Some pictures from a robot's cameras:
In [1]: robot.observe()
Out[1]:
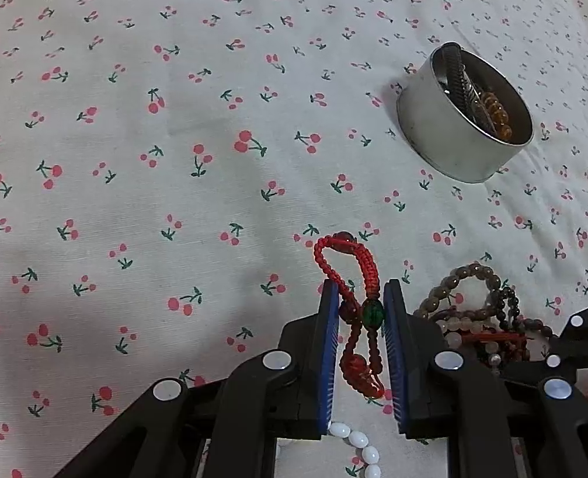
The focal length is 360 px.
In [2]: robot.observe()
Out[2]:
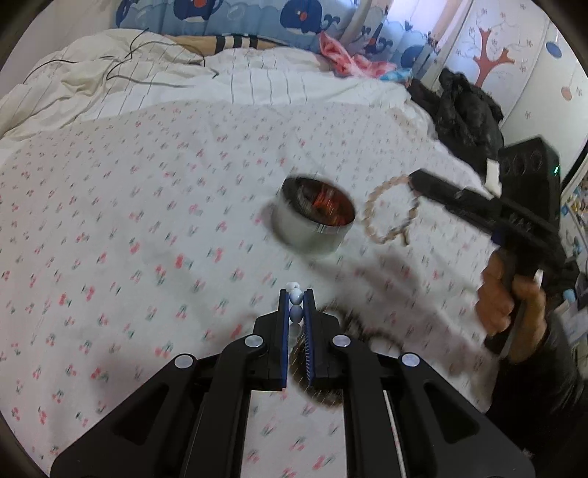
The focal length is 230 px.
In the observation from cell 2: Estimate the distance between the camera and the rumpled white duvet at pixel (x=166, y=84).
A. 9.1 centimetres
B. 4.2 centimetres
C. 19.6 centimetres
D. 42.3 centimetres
D
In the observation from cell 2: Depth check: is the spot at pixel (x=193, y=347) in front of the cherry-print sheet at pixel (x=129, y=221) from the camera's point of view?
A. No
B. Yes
B
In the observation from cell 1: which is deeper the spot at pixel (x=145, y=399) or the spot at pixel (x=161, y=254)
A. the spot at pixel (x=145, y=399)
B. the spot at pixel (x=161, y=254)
B
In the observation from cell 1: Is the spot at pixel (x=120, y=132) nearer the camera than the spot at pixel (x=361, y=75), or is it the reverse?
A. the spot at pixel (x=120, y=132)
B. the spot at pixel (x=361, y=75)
A
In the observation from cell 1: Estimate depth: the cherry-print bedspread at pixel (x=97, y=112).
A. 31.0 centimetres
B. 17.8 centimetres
B
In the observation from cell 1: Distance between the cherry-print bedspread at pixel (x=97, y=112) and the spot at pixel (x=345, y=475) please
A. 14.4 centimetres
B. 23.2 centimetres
B
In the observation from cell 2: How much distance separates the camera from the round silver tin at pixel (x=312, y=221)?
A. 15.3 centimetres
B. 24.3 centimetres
B
